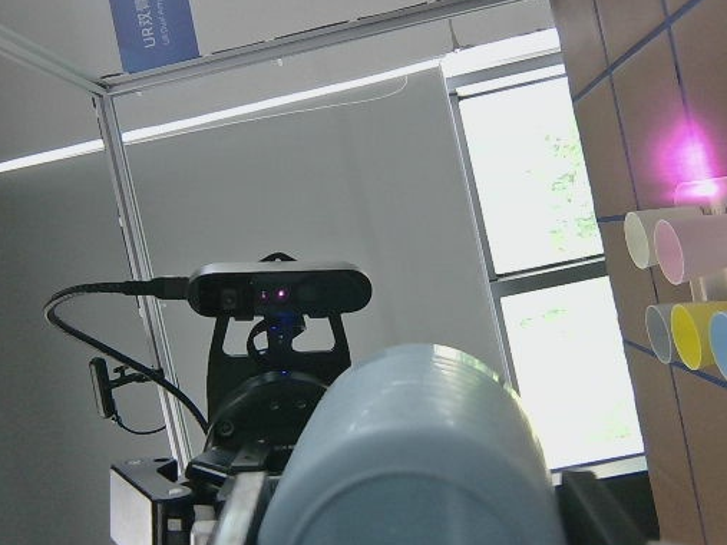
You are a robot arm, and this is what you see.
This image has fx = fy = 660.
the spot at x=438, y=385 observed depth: 14.3 centimeters
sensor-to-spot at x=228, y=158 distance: 259.8 centimeters
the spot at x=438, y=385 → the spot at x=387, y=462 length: 3.0 centimeters
